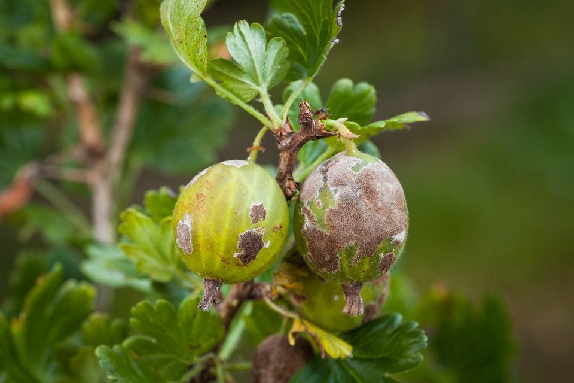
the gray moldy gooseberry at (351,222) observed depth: 14 cm
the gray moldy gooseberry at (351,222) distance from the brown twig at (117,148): 12 cm
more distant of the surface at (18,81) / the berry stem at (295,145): the surface at (18,81)
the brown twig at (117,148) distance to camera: 24 cm
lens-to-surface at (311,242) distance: 14 cm
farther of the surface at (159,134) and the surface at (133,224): the surface at (159,134)
